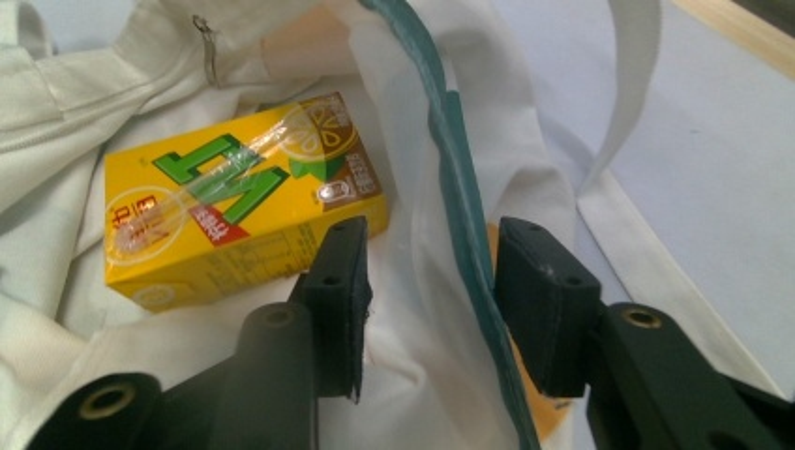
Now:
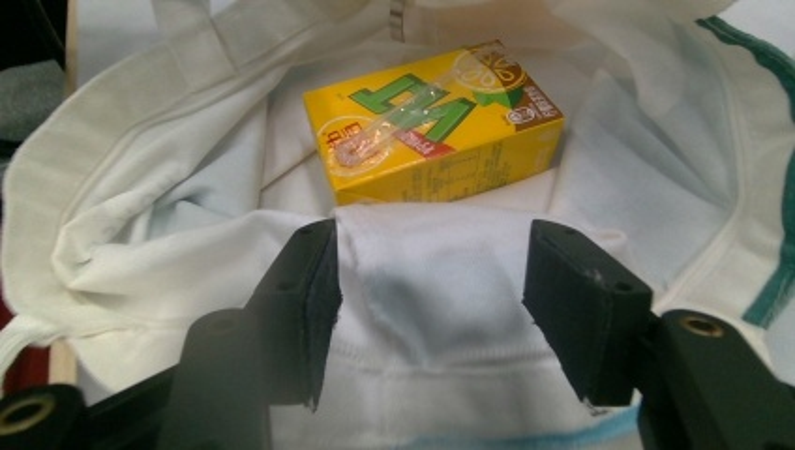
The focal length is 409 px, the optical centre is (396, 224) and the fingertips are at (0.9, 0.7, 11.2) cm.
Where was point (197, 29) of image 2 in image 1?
[17, 67]
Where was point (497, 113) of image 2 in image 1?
[308, 188]
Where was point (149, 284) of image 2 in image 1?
out of view
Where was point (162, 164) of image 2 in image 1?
out of view
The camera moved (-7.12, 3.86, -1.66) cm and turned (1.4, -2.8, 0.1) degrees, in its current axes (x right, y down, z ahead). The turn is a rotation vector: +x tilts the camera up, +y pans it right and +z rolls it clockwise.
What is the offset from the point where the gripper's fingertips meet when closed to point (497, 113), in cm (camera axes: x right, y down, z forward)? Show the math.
Match in image 1: (308, 188)
Lens distortion: small
Corrected for the turn = (308, 188) rotated by (-1.4, 2.8, -0.1) degrees = (329, 198)
Parallax in x = 329 - 497 = -168 px
Pixels from centre = 329 - 396 = -67 px
Depth = (focal length * move right - pixels from centre * move ahead) / parallax = (409 * (-7.12) - (-67) * (-1.66)) / (-168) = (-2912.08 - 111.22) / (-168) = -3023.3 / (-168) = 18.0 cm
Right of the camera = (x - centre x) * depth / focal length = (497 - 396) * 18.0 / 409 = 4.4 cm
Down from the camera = (y - centre y) * depth / focal length = (113 - 224) * 18.0 / 409 = -4.9 cm
Offset = (right, down, depth) - fingertips = (4.4, -4.9, 18.0) - (0.9, 0.7, 11.2) = (3.5, -5.6, 6.8) cm
Between the fingers? no
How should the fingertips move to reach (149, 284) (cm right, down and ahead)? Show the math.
Match in image 1: out of view, so can't triangulate
Depth: about 15.8 cm
Right of the camera: about -9.7 cm
Down from the camera: about 2.3 cm
Offset = (right, down, depth) - fingertips = (-9.7, 2.3, 15.8) - (0.9, 0.7, 11.2) = (-10.6, 1.6, 4.6) cm
Between the fingers? no
